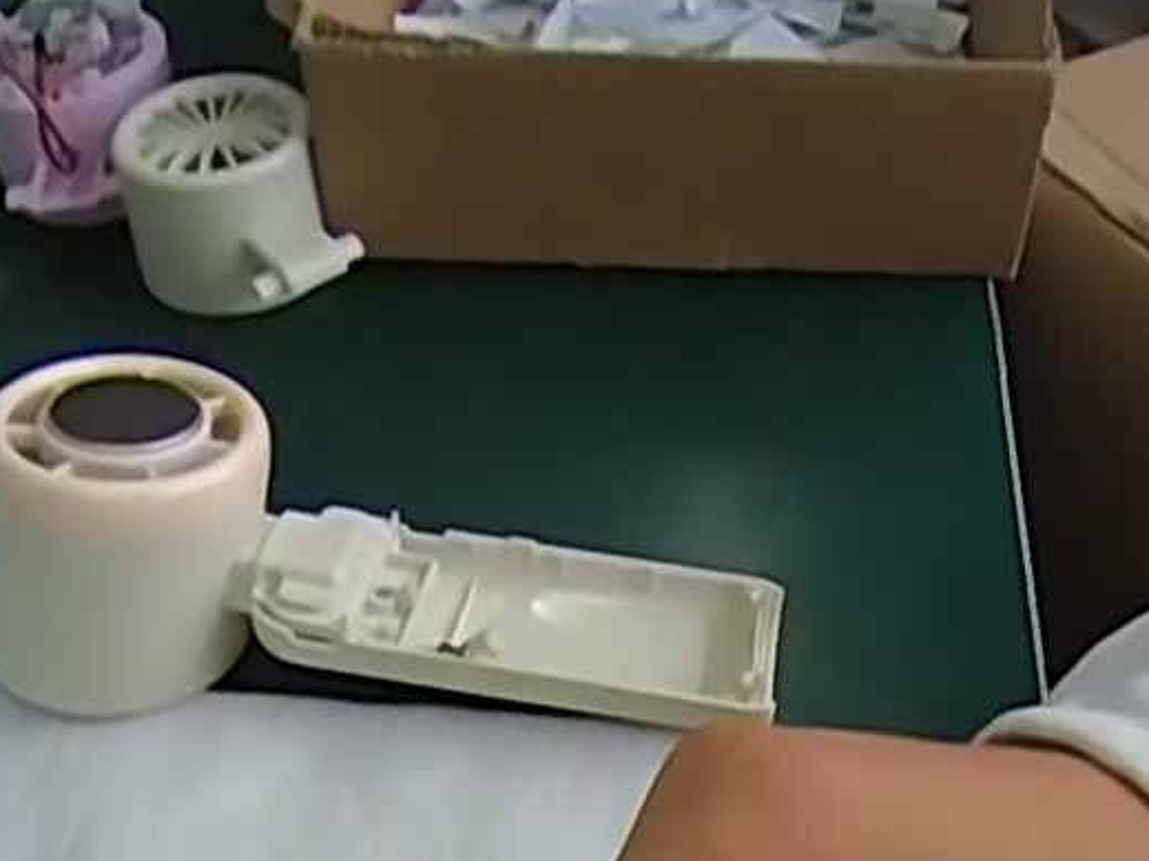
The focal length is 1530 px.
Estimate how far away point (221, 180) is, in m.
0.40
